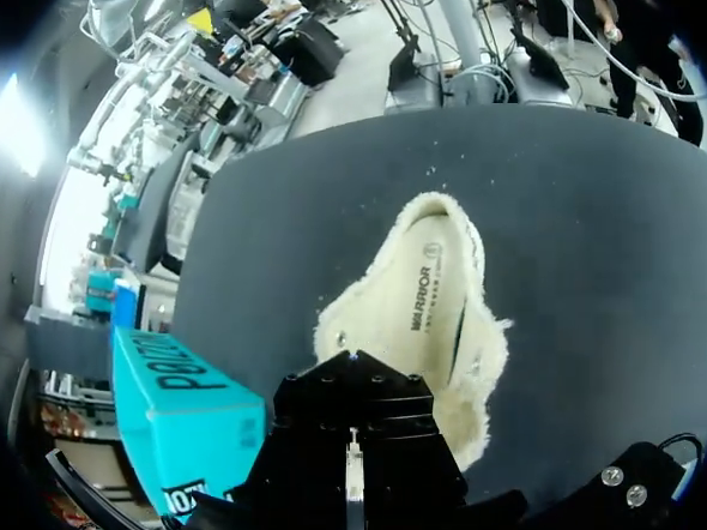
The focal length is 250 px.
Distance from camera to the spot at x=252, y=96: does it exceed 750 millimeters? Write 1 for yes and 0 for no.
1

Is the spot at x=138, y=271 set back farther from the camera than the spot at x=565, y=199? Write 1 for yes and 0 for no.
1

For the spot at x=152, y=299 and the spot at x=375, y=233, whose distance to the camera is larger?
I'd go with the spot at x=152, y=299.

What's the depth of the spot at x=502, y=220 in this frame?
It's roughly 199 millimeters from the lens.

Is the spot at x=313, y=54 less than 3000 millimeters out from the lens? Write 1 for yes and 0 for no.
1

